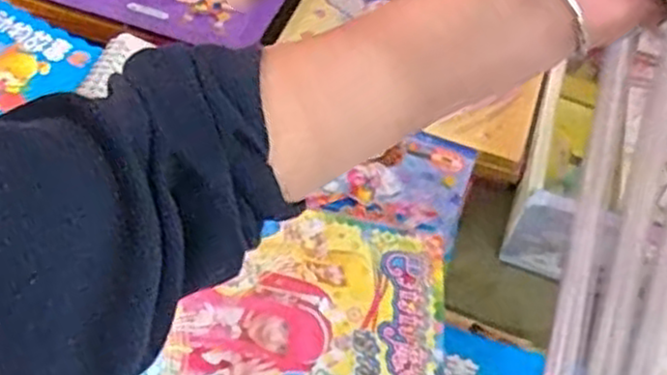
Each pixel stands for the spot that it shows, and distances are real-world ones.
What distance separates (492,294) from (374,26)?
35.2cm

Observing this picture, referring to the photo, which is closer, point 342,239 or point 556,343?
point 556,343

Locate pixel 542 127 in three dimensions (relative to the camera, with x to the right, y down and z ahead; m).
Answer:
(0.174, -0.052, 0.656)

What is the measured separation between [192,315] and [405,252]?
6.55 inches

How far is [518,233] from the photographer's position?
606 mm

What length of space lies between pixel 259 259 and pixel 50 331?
0.312m

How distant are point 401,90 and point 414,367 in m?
0.256

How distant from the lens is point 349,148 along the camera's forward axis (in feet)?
1.142

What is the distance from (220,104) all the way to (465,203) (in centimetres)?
37.7

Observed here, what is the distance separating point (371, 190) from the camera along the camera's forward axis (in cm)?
62.9

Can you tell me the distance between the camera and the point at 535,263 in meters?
0.635

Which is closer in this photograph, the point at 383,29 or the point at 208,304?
the point at 383,29

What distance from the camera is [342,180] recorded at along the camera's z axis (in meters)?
0.628

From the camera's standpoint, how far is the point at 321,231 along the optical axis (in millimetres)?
571

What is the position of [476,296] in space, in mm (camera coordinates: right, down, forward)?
(111, 85, 631)

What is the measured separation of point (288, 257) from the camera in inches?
21.79

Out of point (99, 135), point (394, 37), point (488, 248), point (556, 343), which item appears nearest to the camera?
point (99, 135)

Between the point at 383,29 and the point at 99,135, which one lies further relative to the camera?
the point at 383,29

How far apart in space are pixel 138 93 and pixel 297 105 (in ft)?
0.230

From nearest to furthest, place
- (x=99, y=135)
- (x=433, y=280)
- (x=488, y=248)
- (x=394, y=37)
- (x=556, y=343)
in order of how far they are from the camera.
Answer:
1. (x=99, y=135)
2. (x=394, y=37)
3. (x=556, y=343)
4. (x=433, y=280)
5. (x=488, y=248)

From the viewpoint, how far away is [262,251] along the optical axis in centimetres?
54.8

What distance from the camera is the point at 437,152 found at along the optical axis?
0.650 meters

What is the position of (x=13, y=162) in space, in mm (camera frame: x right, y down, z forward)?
(-113, -8, 252)
